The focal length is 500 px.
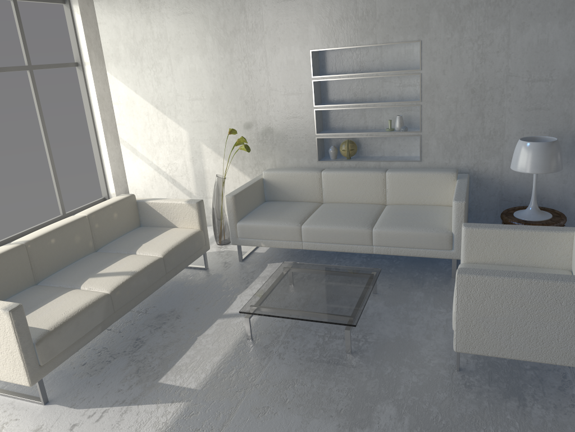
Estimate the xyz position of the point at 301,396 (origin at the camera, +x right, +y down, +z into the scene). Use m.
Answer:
(0.07, 0.92, 2.54)

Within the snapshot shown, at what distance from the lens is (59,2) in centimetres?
579

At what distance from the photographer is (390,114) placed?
4.46 m

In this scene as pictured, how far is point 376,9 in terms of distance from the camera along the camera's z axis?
13.2ft

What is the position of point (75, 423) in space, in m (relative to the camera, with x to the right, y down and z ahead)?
(-1.06, 1.03, 2.48)

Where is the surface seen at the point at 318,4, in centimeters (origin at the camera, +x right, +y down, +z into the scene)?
(26, -177, 417)

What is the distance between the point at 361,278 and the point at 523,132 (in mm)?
1828

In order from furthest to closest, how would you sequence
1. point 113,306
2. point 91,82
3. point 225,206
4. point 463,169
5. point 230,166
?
point 91,82 → point 230,166 → point 225,206 → point 463,169 → point 113,306

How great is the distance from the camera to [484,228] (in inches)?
115

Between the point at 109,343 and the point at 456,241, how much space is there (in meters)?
2.46

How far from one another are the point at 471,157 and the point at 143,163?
10.8ft

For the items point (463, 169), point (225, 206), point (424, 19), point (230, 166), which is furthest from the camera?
point (230, 166)

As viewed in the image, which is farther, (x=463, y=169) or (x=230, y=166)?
(x=230, y=166)

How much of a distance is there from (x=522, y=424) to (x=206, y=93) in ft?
12.4

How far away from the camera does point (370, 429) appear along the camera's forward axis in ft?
7.49

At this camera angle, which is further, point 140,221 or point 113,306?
point 140,221

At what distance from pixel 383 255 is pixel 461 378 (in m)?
1.67

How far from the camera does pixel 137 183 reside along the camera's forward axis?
5.44 meters

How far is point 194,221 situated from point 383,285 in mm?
1589

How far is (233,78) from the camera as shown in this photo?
15.2ft

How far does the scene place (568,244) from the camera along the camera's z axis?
279 cm

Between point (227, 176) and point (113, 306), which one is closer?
point (113, 306)

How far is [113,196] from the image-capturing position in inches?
259
